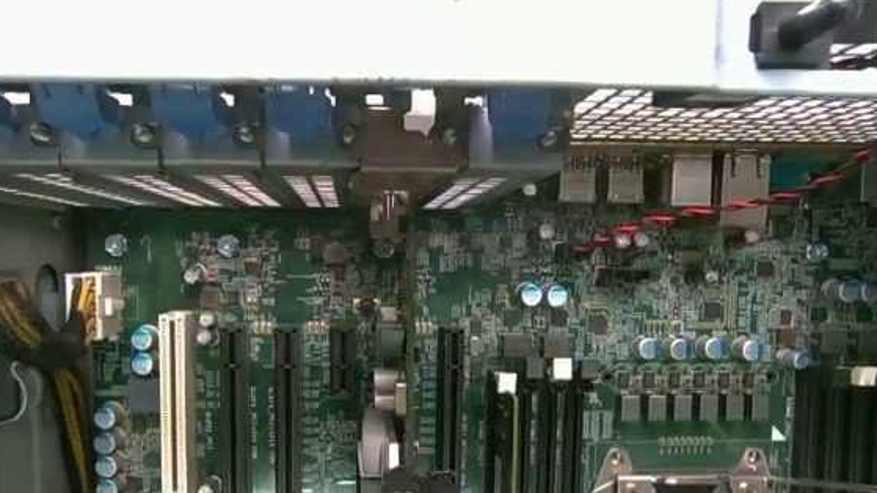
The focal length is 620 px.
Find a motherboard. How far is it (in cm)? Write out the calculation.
Position in the image: (598, 385)
Opposite edges: (94, 370), (800, 386)
Span in the image = √((800 − 94)² + (386 − 370)²) = 706 px
Actual span ≈ 27.7 cm
Distance from the camera = focal length × actual span / span in the image = 620 × 27.7 / 706 = 24.3 cm
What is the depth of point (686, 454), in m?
0.24
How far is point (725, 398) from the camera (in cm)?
24.0
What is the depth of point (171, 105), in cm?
11.1
